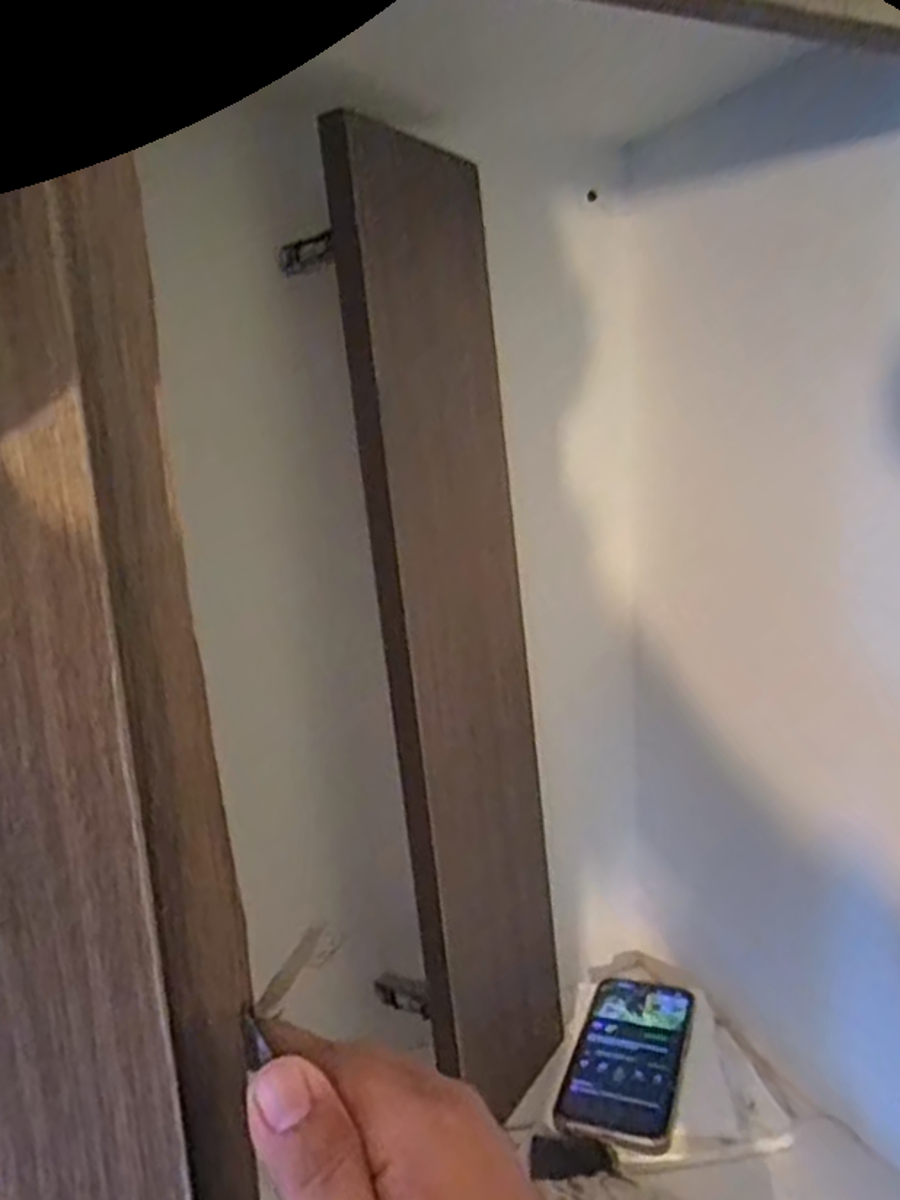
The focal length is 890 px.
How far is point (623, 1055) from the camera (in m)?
0.668
